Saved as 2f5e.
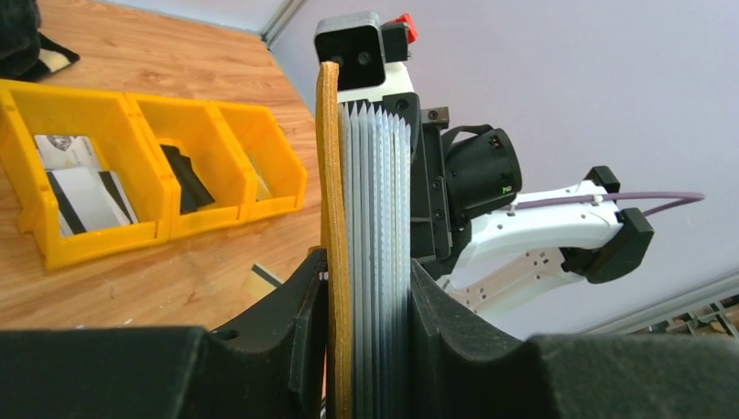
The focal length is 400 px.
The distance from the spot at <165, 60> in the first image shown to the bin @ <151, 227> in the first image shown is 37.2 centimeters.
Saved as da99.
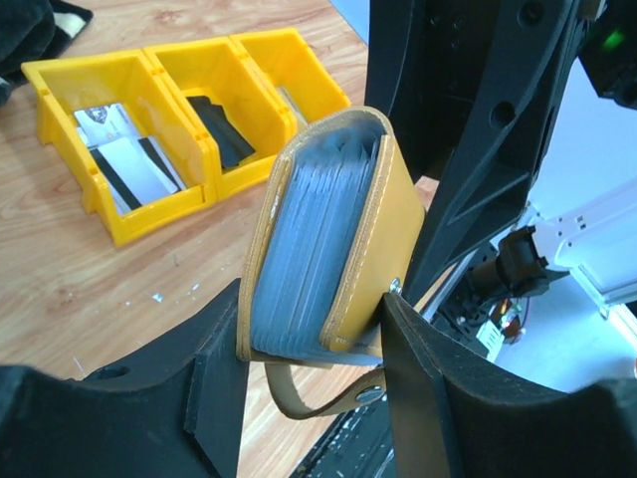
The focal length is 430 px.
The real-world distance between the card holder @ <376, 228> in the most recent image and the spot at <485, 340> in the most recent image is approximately 59.4 centimeters.
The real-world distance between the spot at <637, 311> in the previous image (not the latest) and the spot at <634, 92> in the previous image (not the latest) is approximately 43.2 centimeters.
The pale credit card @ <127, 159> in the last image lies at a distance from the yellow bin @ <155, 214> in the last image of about 8.7 centimeters.
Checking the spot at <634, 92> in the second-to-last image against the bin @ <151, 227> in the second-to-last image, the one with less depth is the bin @ <151, 227> in the second-to-last image.
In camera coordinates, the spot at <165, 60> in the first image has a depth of 67.1 centimeters.
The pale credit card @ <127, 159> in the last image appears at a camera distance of 47.5 centimeters.
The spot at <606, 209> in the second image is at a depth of 49.0 centimeters.
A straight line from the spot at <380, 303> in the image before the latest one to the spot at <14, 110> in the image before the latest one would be 44.1 centimeters long.
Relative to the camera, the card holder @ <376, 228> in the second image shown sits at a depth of 12.3 centimeters.
